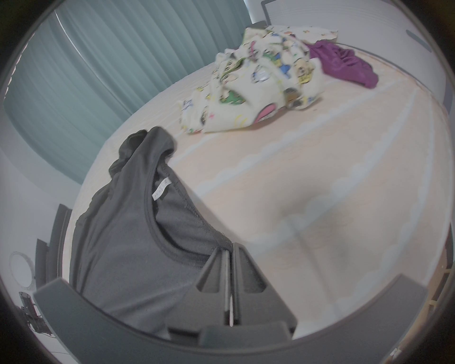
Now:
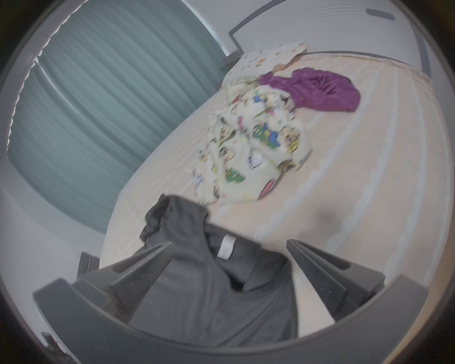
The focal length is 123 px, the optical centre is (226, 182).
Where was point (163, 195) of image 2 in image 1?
[144, 130]
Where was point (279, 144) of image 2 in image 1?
[289, 76]
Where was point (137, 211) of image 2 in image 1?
[115, 152]
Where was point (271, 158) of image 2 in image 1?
[279, 78]
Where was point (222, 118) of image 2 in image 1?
[232, 54]
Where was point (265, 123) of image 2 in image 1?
[279, 53]
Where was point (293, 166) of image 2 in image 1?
[301, 102]
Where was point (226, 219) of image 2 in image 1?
[209, 146]
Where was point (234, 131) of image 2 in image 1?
[243, 60]
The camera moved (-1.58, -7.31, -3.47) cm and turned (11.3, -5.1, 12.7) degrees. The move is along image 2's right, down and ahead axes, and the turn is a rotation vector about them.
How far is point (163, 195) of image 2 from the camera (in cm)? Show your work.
Match in image 1: (144, 130)
Lens distortion: too large to triangulate
Depth: about 33.0 cm
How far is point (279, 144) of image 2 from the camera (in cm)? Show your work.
Match in image 1: (289, 76)
Lens distortion: too large to triangulate
Depth: about 16.6 cm
